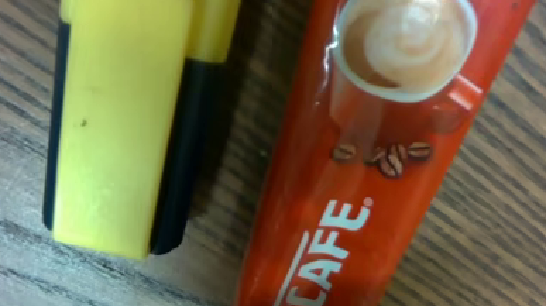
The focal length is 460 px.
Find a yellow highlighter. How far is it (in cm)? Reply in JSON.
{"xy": [148, 11], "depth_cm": 6.0}
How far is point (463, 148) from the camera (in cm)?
8.4
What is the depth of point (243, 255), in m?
0.09
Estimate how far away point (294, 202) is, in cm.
7.4
